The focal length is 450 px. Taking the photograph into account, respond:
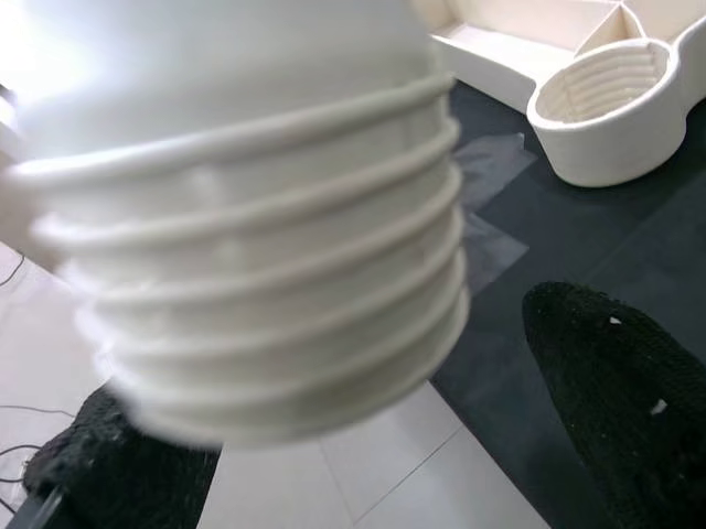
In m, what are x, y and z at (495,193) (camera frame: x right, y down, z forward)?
(0.079, -0.041, 0.253)

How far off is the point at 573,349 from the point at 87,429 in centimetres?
7.7

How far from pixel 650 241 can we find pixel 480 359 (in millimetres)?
82

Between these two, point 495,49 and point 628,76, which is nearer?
point 628,76

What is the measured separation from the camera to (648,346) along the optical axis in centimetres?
6.6

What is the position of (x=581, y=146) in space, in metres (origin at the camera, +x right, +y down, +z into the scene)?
(0.100, -0.053, 0.197)

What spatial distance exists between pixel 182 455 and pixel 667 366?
0.240 feet

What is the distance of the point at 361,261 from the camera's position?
0.198 ft

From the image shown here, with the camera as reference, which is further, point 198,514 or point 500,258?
point 500,258

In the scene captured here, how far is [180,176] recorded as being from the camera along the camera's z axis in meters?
0.056

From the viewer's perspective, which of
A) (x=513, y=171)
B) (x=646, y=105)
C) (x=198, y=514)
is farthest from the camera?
(x=513, y=171)

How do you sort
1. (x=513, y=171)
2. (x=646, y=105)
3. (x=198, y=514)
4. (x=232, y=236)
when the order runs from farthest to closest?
(x=513, y=171)
(x=646, y=105)
(x=198, y=514)
(x=232, y=236)

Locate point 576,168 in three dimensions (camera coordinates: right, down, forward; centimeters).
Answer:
(10.2, -4.5, 20.6)

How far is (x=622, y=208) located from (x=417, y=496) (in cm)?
75.3

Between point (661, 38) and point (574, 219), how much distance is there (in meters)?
0.118

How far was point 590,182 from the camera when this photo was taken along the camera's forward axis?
207mm

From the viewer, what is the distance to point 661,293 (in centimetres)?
16.1

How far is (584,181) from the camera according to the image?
209 mm

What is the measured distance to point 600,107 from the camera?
0.223 meters

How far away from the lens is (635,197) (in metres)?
0.196

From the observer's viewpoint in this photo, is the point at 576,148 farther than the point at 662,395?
Yes

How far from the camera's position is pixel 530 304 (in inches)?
3.71
